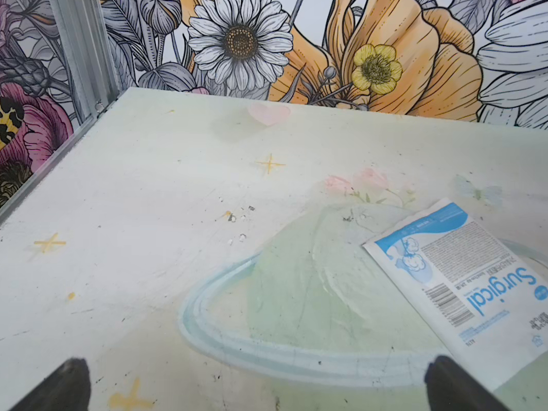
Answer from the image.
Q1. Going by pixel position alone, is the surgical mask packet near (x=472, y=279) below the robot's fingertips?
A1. no

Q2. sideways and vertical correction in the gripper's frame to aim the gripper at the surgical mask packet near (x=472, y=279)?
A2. 15 cm right and 8 cm down

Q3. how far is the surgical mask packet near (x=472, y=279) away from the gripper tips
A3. ~21 cm

